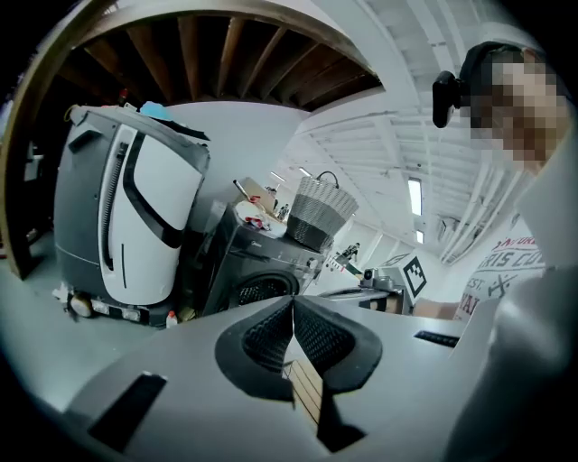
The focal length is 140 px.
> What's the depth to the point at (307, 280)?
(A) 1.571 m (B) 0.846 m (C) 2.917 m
(B)
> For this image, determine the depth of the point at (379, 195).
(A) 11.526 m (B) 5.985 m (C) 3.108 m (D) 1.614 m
(C)
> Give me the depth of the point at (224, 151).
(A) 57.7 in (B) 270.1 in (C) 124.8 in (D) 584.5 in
(A)
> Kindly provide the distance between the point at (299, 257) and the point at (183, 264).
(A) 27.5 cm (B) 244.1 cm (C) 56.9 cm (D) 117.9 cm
(D)
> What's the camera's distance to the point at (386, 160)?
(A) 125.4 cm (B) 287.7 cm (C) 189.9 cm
(C)
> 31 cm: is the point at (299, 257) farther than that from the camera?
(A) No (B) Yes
(B)
